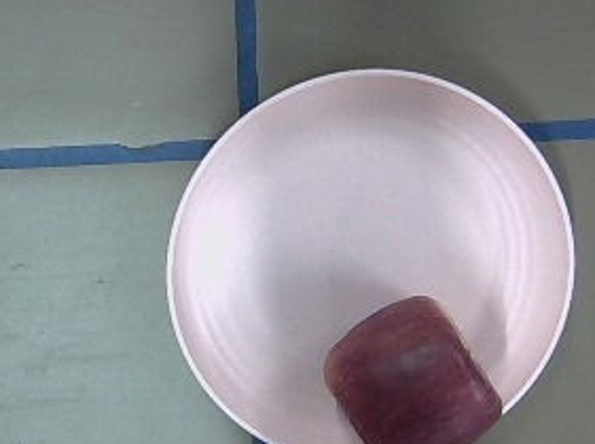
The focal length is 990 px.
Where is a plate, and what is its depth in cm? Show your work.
Pixel: (373, 189)
Opposite edges: (179, 338), (558, 185)
Size in pixels = √((558 − 179)² + (338 − 185)²) = 409 px
Physical size ≈ 19.5 cm
Distance from the camera = focal length × physical size / size in pixels = 990 × 19.5 / 409 = 47.2 cm
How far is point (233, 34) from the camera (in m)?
0.47
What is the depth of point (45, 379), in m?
0.51
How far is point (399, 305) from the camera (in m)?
0.47
